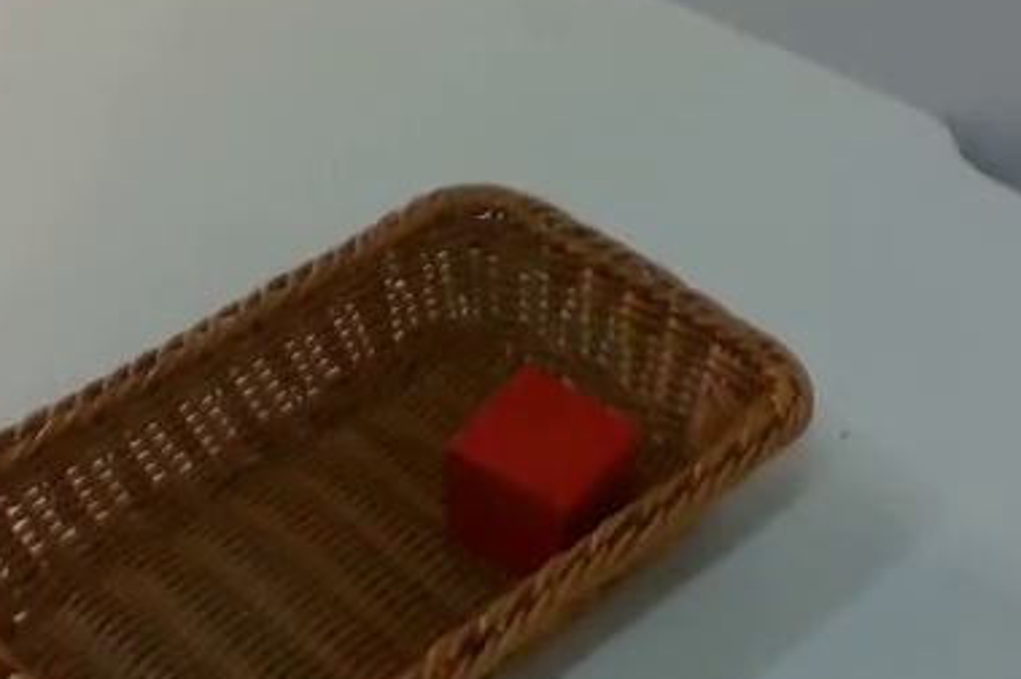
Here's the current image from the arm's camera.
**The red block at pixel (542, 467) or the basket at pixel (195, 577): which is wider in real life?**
the basket

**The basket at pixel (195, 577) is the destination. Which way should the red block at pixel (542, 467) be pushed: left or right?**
left

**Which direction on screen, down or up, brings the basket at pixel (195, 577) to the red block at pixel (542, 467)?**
up

